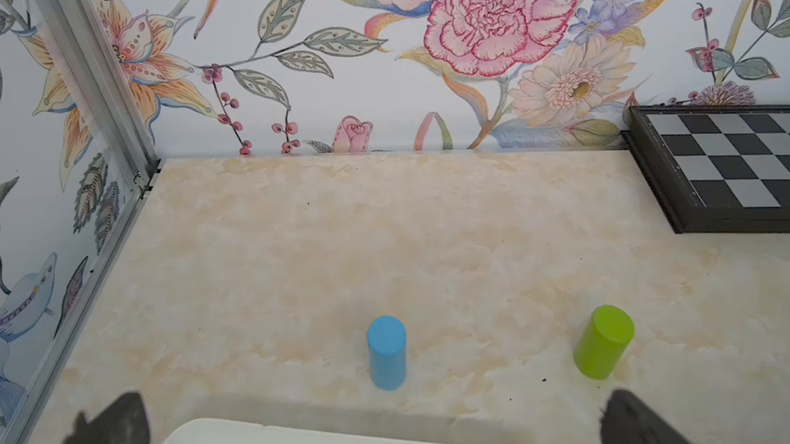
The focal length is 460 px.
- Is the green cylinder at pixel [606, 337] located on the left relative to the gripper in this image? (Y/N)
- N
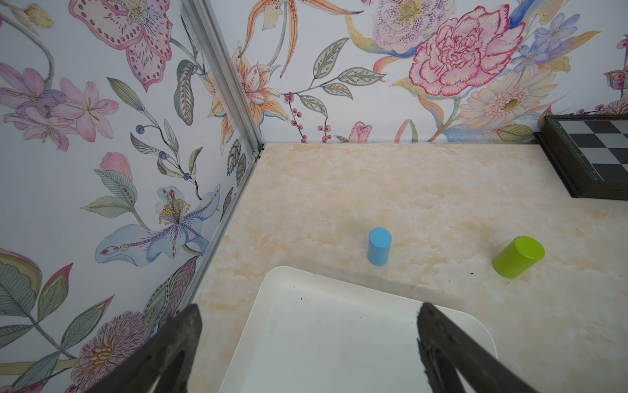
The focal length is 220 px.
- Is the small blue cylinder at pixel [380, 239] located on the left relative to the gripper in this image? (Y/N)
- N
